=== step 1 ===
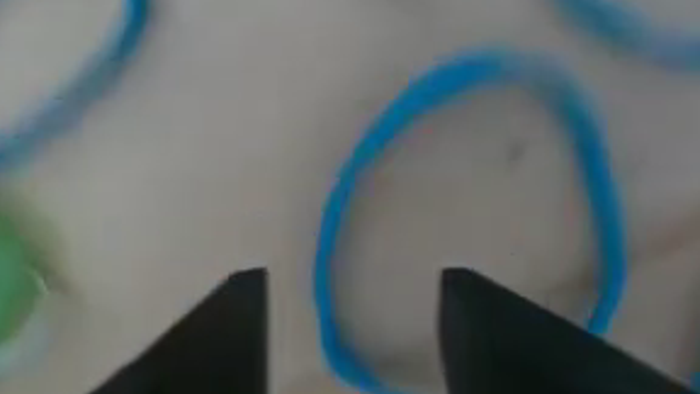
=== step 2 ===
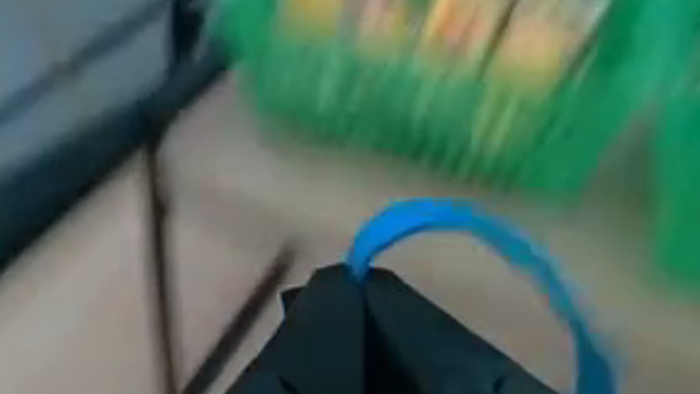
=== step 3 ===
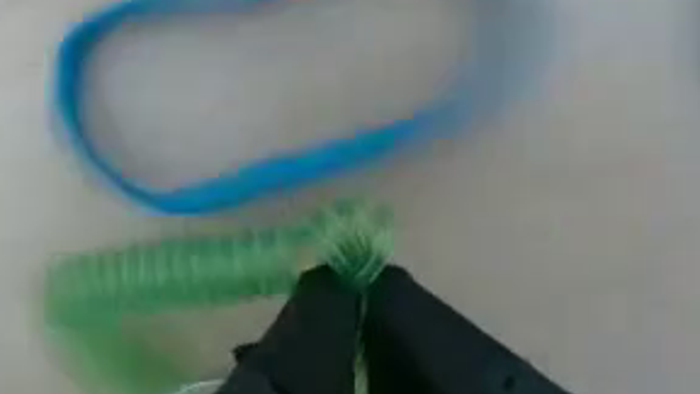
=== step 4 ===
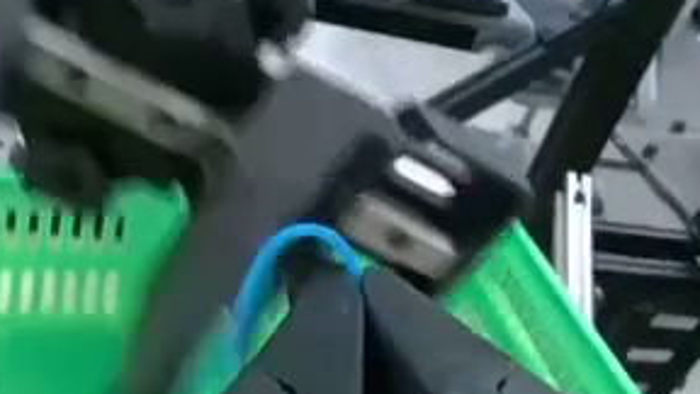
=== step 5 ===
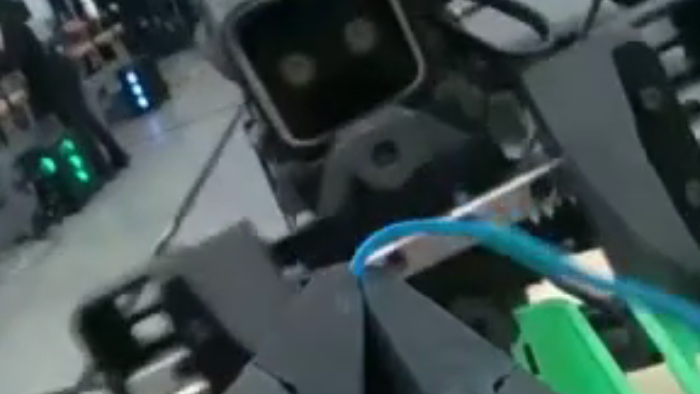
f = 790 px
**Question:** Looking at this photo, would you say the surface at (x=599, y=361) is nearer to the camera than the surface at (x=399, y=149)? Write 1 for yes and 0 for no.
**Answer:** 0

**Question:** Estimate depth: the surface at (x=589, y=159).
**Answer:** Approx. 15.7 centimeters

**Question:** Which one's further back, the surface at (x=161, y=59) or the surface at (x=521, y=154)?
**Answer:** The surface at (x=161, y=59)

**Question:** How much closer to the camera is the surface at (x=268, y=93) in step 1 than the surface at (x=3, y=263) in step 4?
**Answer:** 11.2 centimeters

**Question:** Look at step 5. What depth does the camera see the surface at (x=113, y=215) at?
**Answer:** Approx. 433.3 centimeters

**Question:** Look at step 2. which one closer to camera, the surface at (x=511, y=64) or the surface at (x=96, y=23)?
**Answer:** The surface at (x=511, y=64)

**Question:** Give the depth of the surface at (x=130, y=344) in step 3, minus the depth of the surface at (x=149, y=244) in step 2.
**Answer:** -18.2 centimeters

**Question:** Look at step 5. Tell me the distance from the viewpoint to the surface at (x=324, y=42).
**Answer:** Approx. 20.1 centimeters

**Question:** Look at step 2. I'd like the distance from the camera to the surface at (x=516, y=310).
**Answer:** Approx. 26.0 centimeters

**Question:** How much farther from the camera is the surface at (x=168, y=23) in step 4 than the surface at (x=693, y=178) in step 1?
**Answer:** 2.3 centimeters

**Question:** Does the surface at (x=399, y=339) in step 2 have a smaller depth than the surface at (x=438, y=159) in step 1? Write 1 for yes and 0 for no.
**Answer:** 1

